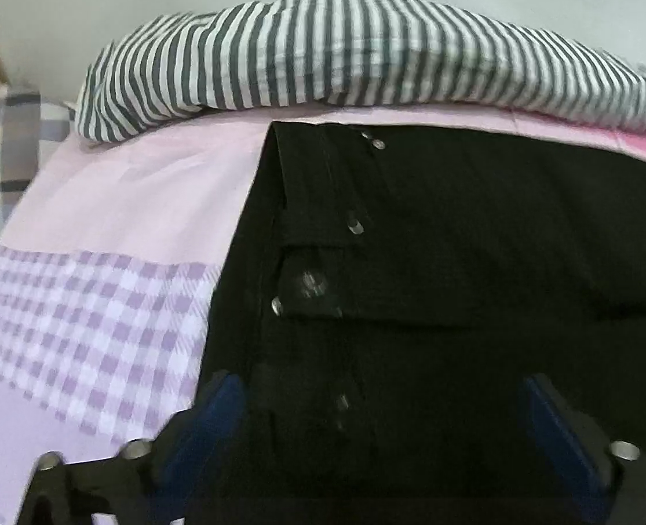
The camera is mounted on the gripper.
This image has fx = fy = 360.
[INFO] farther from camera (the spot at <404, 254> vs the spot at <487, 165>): The spot at <487, 165>
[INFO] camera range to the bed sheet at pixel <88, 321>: 0.239 meters
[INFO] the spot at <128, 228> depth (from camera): 0.287 meters
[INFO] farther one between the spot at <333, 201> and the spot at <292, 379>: The spot at <333, 201>
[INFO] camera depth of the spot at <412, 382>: 0.187 meters
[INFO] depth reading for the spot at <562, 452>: 0.067 meters
